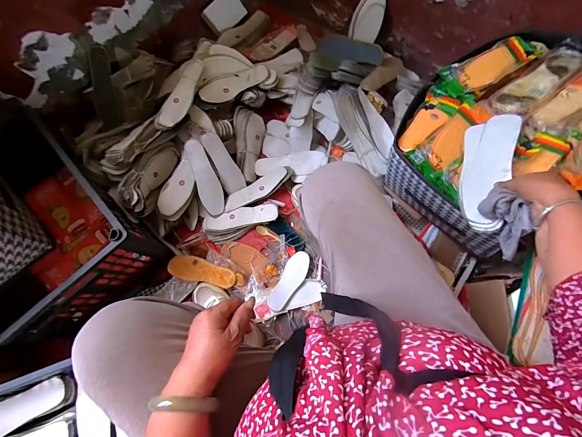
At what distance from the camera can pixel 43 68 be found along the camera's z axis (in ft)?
2.448

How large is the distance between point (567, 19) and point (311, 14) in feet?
2.525

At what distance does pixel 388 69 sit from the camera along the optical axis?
0.861 meters

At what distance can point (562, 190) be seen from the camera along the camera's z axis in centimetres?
37.7

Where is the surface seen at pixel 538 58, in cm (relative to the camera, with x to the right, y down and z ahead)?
(54.1, -35.0, 61.3)

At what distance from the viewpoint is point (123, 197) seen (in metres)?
0.709

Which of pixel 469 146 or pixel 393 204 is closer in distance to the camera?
pixel 469 146

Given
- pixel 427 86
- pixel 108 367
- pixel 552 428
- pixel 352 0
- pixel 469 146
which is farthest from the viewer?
pixel 352 0

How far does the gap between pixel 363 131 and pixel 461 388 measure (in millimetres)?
664

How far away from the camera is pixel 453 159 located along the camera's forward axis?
0.560m

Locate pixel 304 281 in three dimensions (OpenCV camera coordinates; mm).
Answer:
(37, 178, 787)

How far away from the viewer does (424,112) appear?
0.610 meters

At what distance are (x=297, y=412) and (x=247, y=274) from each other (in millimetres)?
595

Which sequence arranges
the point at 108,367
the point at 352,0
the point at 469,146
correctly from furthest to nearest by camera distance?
the point at 352,0, the point at 469,146, the point at 108,367

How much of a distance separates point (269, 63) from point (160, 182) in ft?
1.665

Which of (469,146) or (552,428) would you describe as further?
(469,146)

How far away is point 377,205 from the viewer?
1.235ft

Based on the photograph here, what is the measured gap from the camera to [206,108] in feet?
2.775

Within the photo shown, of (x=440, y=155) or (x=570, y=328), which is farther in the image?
(x=440, y=155)

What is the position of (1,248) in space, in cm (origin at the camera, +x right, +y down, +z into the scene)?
(-52.6, 5.4, 50.9)

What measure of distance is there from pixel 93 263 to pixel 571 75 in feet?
3.441

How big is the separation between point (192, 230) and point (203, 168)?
0.193 metres

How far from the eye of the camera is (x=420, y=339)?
24.5 centimetres
